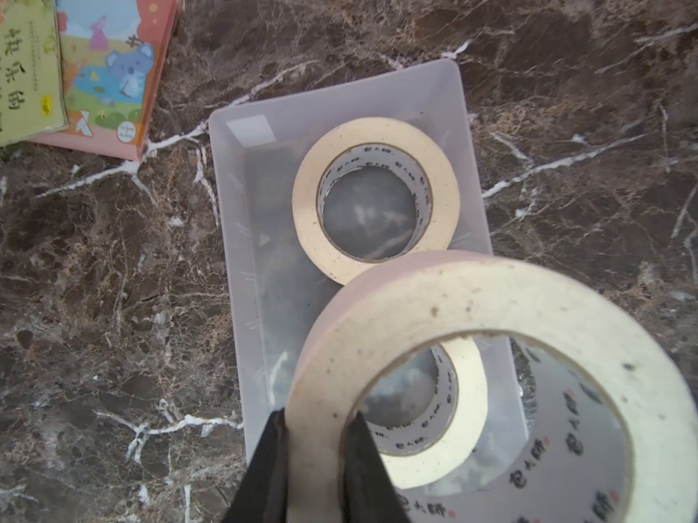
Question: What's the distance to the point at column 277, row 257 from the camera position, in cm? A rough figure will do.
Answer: 24 centimetres

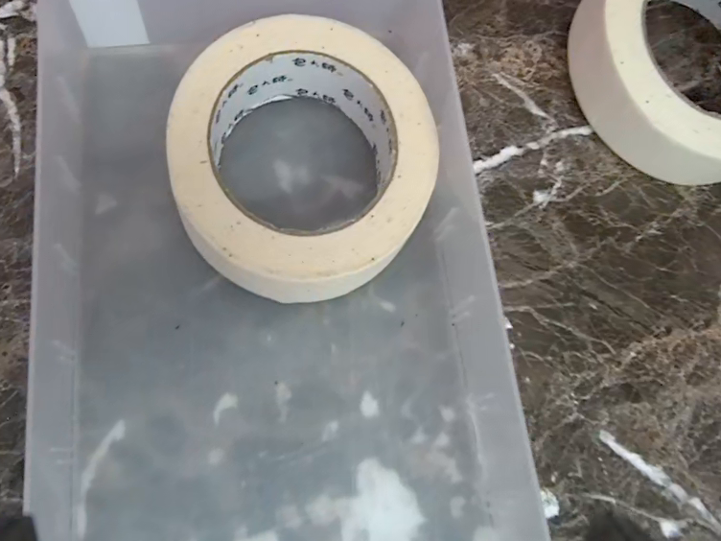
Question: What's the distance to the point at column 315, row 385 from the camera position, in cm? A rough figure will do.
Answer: 28 centimetres

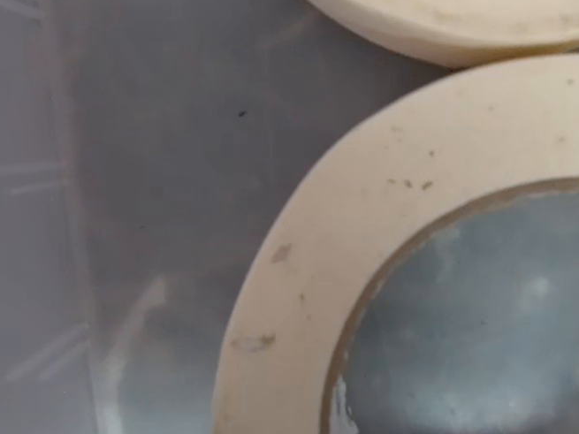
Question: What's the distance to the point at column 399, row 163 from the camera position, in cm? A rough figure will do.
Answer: 9 centimetres

